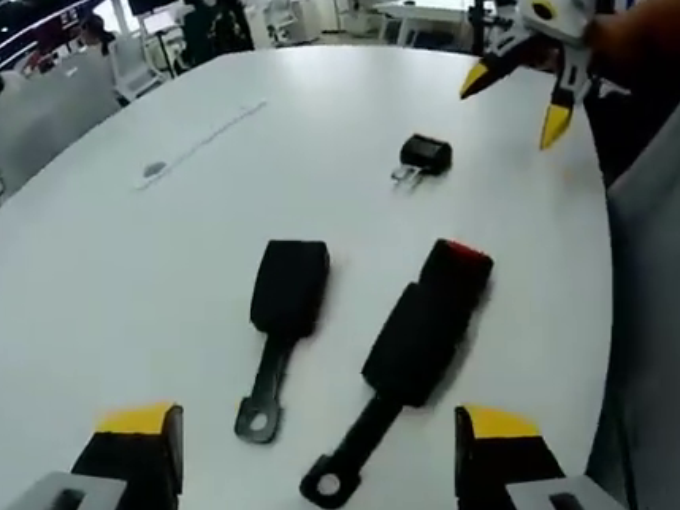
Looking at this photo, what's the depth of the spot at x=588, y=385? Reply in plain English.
Looks like 185 mm.
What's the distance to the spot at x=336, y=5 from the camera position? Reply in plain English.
It's 3764 mm away.
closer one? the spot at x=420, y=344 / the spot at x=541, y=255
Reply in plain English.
Going with the spot at x=420, y=344.
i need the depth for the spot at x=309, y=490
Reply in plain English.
I'd estimate 167 mm.
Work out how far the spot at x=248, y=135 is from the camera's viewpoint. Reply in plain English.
Maybe 482 mm.
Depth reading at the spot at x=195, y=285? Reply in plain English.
Looks like 290 mm.
